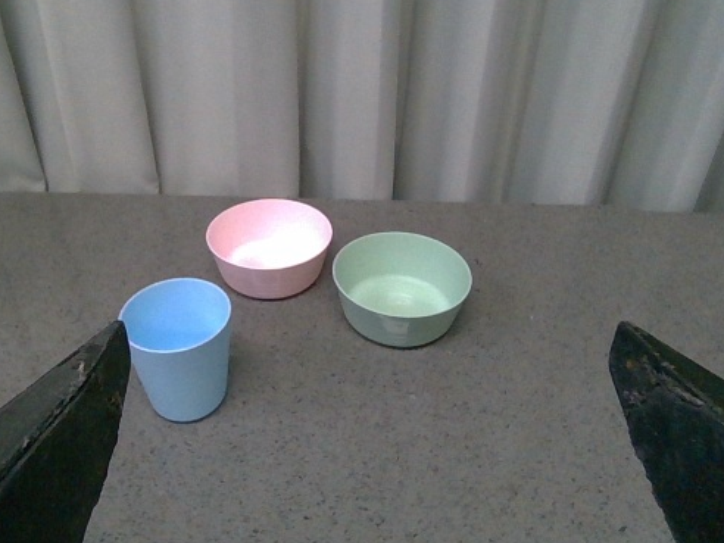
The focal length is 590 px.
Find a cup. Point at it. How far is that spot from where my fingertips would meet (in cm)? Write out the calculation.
Where the fingertips would meet: at (356, 337), depth ≈ 10.0 cm
Cup: at (177, 320), depth ≈ 44.6 cm
Forward = object depth − fingertip depth = 44.6 − 10.0 = 34.6 cm
Right of the fingertips ≈ -10.9 cm
Down from the fingertips ≈ 6.5 cm
Total distance = √(forward² + right² + down²) = √(34.6² + (-10.9)² + 6.5²) = 36.9 cm
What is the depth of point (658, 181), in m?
0.700
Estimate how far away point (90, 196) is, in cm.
71.2
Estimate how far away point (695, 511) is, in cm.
8.0
